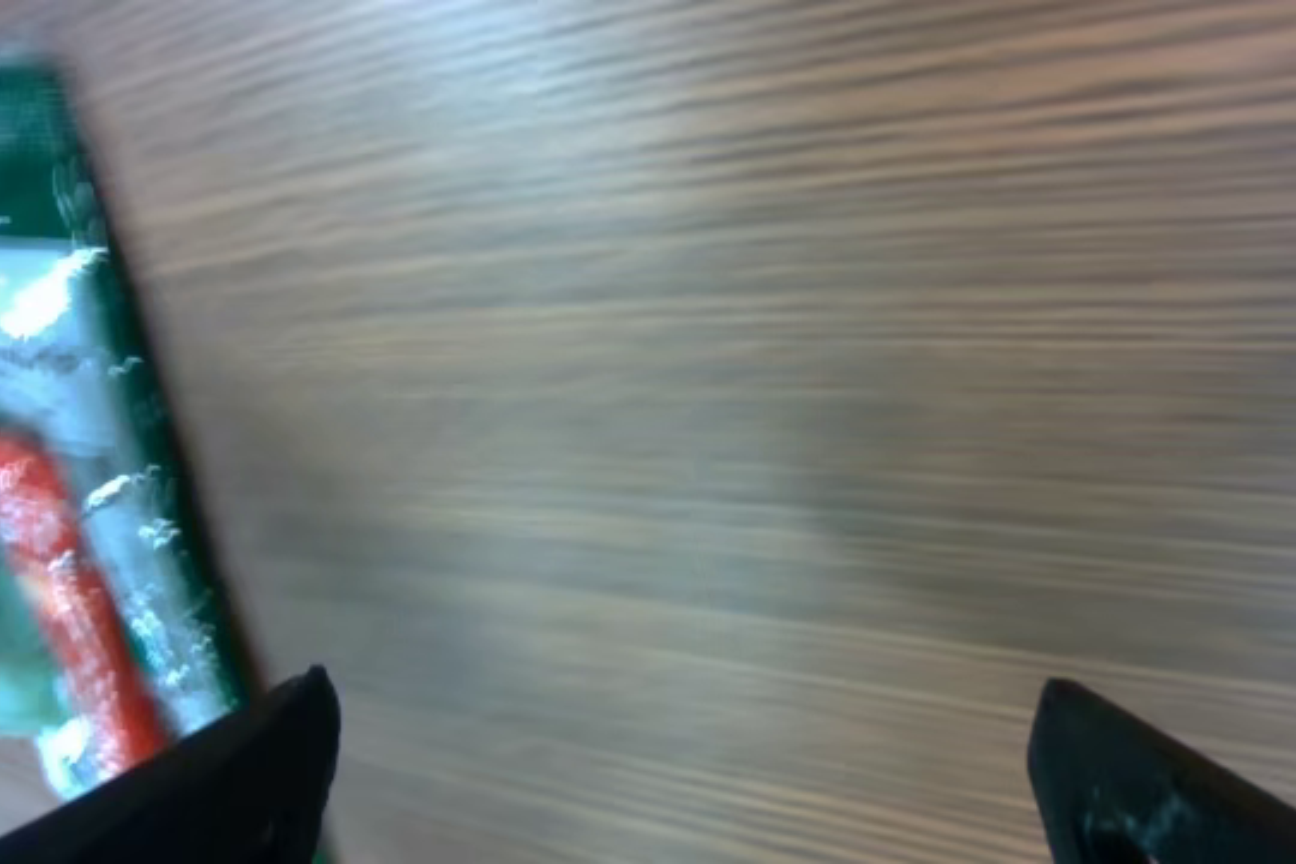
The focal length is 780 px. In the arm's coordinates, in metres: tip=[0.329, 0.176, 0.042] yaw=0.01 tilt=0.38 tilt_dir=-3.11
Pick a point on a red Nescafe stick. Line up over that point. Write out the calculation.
Red Nescafe stick: pixel (10, 469)
Spot straight below the gripper: (794, 506)
Gap right in the picture ≈ -0.210 m
Gap up in the picture ≈ -0.026 m, after correcting for the viewing angle (in raw pixels, the point is above the landing spot)
Picture right, in the arm's axes = (cos(yaw), sin(yaw)) = (cos(0.01), sin(0.01)) = (1.000, 0.010)
Picture up, in the arm's axes = (-sin(yaw), cos(yaw)) = (-0.010, 1.000)
Move = gap right × picture right + gap up × picture up = -0.210 × (1.000, 0.010) + (-0.026) × (-0.010, 1.000) = (-0.210, -0.028) m
Goal = tip + move = (0.329, 0.176) + (-0.210, -0.028) = (0.119, 0.148) m
Distance to move = √((-0.210)² + (-0.028)²) = 0.212 m
Lined up before moving (within 0.02 m)? 0.212 ≥ 0.02, so no
